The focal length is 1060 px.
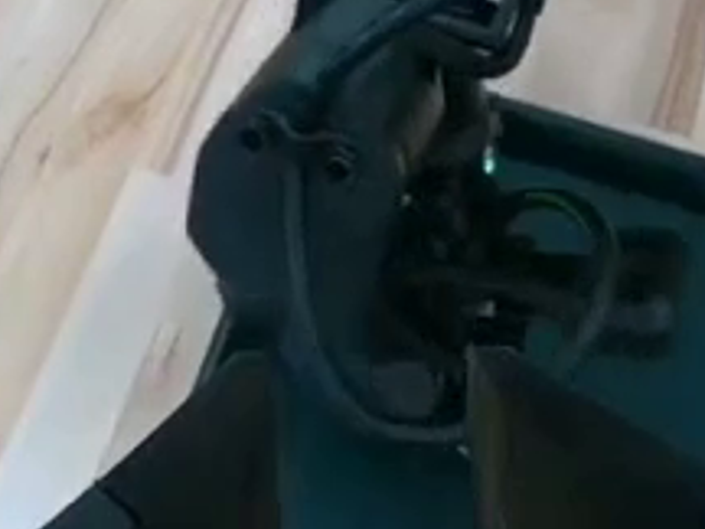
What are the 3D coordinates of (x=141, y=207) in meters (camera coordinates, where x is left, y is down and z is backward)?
(0.106, -0.029, -0.523)

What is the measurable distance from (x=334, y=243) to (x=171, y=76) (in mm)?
278

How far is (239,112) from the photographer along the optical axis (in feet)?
0.95

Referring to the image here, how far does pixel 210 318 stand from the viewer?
19.88 inches

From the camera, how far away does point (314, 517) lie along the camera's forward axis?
18.64 inches

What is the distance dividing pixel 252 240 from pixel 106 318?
0.22 m

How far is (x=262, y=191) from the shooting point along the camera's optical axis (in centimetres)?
29.8

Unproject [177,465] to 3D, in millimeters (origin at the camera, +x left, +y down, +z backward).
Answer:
(13, 15, -78)

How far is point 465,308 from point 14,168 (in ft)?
0.90

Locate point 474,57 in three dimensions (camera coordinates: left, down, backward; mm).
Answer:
(-36, -62, -316)

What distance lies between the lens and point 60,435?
0.48 meters

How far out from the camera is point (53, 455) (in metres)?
0.48

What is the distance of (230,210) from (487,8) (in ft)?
0.32

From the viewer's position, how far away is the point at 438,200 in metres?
0.37

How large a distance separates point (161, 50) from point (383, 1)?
0.922ft

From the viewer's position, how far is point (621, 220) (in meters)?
0.54

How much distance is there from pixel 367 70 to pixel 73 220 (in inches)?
10.77

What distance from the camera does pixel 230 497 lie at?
0.244 ft
